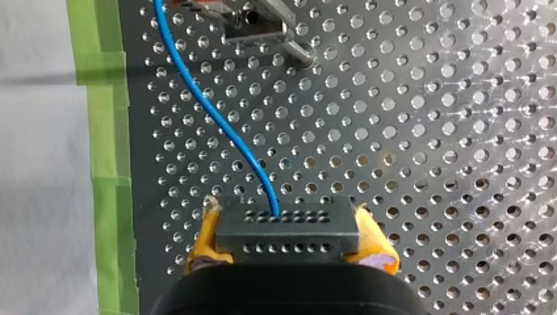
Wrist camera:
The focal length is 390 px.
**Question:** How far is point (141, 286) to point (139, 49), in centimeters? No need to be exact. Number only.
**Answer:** 21

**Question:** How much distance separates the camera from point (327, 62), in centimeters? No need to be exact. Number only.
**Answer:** 29

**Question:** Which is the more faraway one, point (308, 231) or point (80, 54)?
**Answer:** point (80, 54)

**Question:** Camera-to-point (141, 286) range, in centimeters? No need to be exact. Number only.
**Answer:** 36

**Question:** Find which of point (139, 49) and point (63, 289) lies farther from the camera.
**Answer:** point (63, 289)

